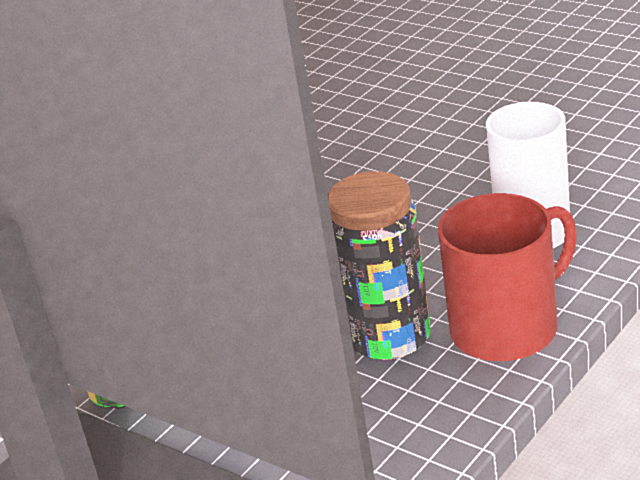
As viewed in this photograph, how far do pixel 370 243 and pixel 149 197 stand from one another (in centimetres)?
32.9

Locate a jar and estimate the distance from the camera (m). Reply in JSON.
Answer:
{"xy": [380, 264], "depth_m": 1.043}

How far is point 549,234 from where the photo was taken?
1045 millimetres

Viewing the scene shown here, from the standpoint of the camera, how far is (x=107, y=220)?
2.510 ft

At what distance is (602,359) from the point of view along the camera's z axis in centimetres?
244.1

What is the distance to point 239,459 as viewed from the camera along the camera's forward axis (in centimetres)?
103.2

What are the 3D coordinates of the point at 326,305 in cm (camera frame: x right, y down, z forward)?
(0.3, 3.3, 69.2)

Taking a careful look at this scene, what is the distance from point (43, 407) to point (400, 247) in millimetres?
306

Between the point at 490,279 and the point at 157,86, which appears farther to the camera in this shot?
the point at 490,279

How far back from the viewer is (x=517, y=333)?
3.498 ft

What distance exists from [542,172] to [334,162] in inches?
10.88

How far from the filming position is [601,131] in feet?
4.402

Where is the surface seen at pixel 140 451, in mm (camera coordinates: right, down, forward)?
(-135, 159, 1040)

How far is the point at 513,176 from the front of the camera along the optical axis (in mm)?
1155

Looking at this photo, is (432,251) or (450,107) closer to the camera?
(432,251)

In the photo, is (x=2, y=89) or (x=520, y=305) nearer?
(x=2, y=89)

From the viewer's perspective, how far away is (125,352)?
830 millimetres

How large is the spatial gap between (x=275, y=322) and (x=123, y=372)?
6.21 inches
